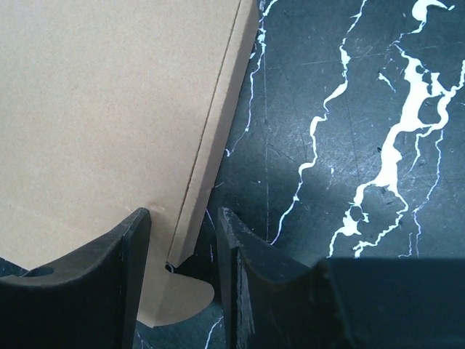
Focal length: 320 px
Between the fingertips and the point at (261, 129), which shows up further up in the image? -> the point at (261, 129)
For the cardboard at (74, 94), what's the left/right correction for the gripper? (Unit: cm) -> left by 5.6 centimetres
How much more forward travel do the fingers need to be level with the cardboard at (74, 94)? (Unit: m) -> 0.058 metres
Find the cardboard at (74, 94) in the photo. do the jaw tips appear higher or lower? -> lower
